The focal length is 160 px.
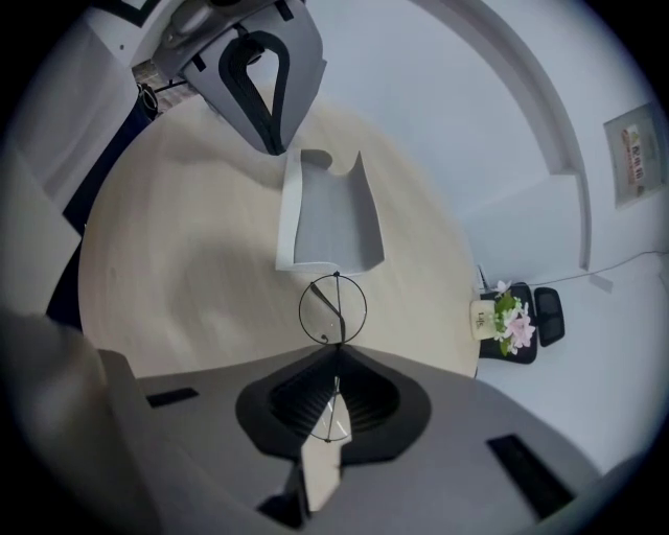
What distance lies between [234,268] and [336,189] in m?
0.168

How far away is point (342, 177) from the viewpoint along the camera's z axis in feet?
0.746

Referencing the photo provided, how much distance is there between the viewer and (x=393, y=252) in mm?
248

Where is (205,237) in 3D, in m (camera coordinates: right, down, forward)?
(-0.118, -0.026, 0.115)

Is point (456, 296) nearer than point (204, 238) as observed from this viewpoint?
No

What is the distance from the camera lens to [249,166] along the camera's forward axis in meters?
0.150

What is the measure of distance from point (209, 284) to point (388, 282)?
0.213m

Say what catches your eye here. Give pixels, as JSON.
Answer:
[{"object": "glasses case", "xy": [329, 225]}]

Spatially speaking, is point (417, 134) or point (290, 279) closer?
point (290, 279)

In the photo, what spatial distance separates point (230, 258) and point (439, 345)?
0.364 metres

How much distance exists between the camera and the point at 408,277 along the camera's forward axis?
0.253 metres

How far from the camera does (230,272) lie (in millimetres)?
122

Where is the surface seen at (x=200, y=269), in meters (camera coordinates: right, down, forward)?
(-0.116, 0.002, 0.108)

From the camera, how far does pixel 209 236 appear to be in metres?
0.118

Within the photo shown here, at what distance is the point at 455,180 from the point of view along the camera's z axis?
70.4 cm

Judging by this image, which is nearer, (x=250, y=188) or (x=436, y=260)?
(x=250, y=188)

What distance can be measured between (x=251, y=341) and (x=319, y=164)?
0.765 ft

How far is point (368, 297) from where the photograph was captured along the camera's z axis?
196 mm
